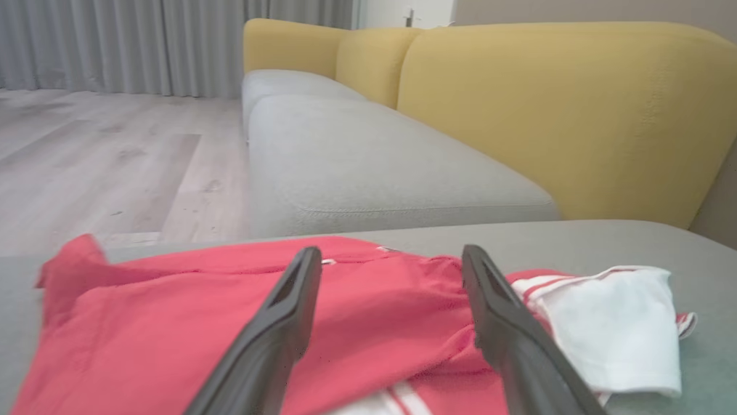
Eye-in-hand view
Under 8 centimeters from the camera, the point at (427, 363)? No
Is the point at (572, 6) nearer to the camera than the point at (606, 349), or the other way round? point at (606, 349)
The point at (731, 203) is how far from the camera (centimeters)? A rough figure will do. 67
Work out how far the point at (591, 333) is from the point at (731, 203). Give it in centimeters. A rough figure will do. 78
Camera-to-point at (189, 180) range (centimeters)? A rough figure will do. 145
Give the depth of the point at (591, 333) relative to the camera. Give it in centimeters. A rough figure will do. 21
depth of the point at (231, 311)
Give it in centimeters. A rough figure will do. 20
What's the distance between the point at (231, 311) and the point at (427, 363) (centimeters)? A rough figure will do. 11
